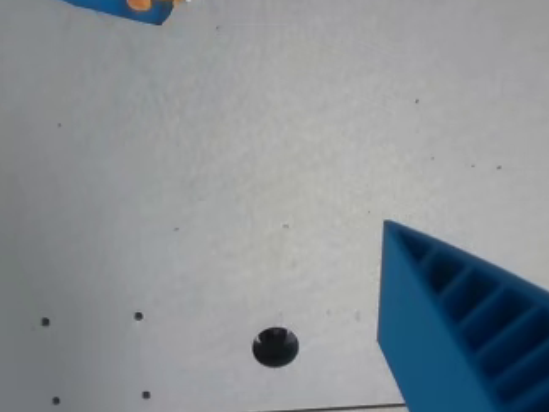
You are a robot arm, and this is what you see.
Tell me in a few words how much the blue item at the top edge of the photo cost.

Can't tell from the photo.

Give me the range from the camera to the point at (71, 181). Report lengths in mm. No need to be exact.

about 363 mm

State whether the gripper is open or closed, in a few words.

Can't tell; only one finger is visible.

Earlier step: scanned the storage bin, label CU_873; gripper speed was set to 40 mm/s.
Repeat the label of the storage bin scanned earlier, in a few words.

CU_873

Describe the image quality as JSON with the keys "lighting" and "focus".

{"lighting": "dim, uneven, brighter near the middle", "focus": "slightly soft"}

